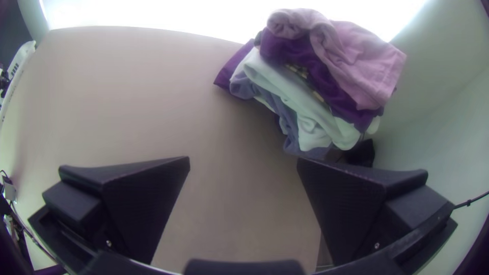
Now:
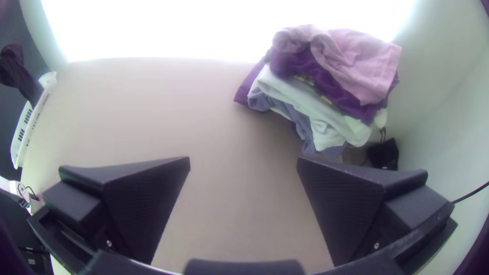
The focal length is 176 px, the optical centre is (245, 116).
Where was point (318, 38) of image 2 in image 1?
[320, 27]
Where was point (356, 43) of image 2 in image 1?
[360, 40]
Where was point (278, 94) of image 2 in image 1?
[266, 83]
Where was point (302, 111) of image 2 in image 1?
[290, 105]
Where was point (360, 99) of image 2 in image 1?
[357, 102]
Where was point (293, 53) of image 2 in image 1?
[288, 39]
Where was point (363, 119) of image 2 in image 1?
[357, 124]
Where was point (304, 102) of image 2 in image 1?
[294, 95]
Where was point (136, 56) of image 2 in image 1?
[117, 27]
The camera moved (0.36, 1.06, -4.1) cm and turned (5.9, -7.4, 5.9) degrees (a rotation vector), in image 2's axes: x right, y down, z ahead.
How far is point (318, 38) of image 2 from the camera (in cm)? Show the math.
Same point in image 1: (320, 27)
Lens distortion: too large to triangulate
Depth by eye ≈ 26.3 cm
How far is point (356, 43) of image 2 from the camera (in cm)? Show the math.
Same point in image 1: (360, 40)
Lens distortion: too large to triangulate
Depth by eye ≈ 25.6 cm
